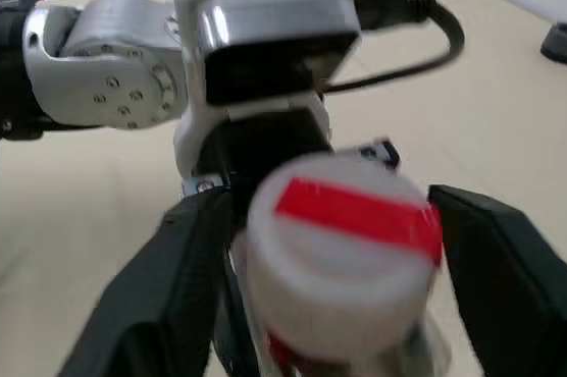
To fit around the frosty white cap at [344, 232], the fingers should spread 0.038m.
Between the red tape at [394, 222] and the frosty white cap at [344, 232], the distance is 0.011m.
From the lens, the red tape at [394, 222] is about 0.083m away.
